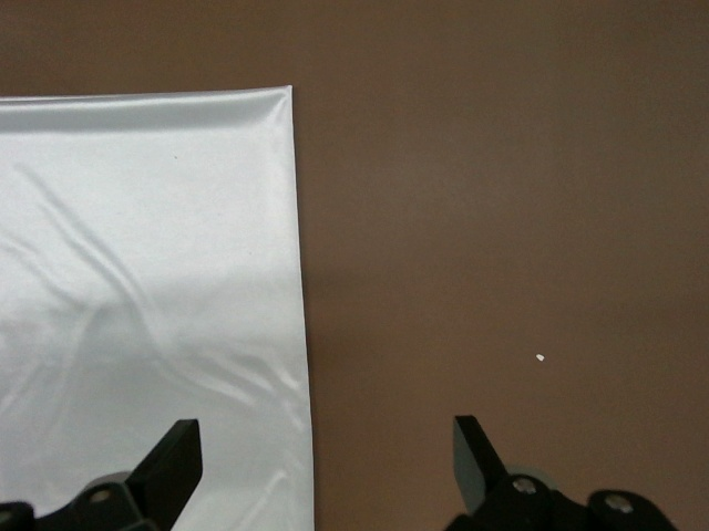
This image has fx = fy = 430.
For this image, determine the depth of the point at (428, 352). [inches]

21.7

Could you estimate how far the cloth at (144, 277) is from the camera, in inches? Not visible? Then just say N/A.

21.4

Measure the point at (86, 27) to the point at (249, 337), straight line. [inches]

16.8

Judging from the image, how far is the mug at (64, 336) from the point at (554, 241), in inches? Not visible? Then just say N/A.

N/A

